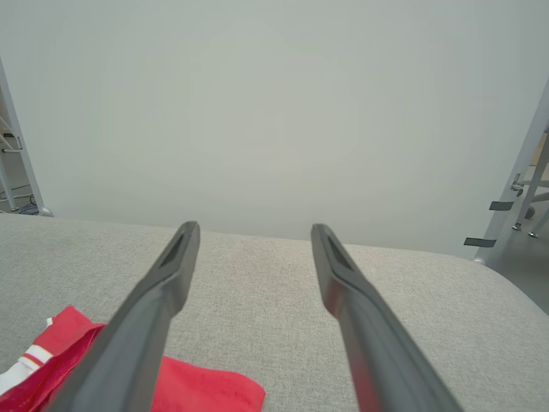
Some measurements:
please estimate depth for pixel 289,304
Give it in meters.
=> 0.331m or so.
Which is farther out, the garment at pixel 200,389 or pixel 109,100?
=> Pixel 109,100, it's more distant.
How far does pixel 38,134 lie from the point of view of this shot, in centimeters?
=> Roughly 67.7cm.
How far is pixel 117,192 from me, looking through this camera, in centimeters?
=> I'd say 72.4cm.
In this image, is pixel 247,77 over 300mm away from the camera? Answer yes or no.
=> yes
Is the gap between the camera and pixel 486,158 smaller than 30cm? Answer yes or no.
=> no
